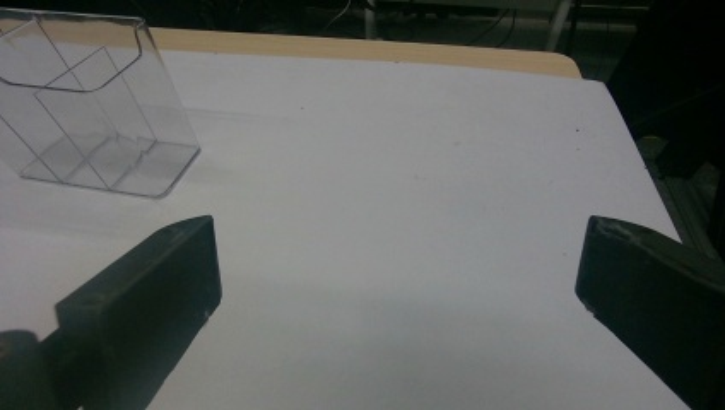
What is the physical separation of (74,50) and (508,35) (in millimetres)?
1815

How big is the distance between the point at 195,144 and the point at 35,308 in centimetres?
14.6

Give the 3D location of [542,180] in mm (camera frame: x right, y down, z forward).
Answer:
(128, -17, 263)

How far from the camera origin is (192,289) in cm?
7.7

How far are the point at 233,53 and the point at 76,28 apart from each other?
0.224m

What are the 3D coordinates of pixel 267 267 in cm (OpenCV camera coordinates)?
(-5.6, 3.8, 22.2)

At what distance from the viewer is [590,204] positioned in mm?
248

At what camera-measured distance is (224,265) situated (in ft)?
0.733

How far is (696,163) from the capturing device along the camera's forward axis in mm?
1039

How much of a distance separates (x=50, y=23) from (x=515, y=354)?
1.117 feet

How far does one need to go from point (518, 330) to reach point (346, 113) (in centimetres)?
21.6

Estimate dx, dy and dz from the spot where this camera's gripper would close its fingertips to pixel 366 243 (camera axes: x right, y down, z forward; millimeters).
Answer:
(-6, 18, 119)

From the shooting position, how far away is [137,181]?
0.875ft

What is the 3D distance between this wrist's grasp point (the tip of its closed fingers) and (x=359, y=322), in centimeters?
10.3

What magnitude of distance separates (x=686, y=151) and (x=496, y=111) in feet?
3.521

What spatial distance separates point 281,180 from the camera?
0.270 metres

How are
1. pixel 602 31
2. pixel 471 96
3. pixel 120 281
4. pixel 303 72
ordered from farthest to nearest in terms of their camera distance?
pixel 602 31, pixel 303 72, pixel 471 96, pixel 120 281

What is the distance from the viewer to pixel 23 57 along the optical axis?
0.207m

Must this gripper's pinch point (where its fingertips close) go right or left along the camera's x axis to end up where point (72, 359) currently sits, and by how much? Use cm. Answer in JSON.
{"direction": "left", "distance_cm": 5.0}

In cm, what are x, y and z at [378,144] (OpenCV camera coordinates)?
(1.3, -4.7, 29.4)

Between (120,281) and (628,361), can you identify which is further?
(628,361)

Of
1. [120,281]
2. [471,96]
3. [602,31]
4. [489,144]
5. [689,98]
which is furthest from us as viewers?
[602,31]

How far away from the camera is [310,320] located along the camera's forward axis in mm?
199

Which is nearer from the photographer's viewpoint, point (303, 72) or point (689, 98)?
point (303, 72)

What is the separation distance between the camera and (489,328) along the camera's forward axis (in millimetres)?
193

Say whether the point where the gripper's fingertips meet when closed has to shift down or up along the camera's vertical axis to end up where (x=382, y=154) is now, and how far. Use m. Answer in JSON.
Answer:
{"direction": "up", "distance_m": 0.045}

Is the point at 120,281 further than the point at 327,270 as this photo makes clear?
No
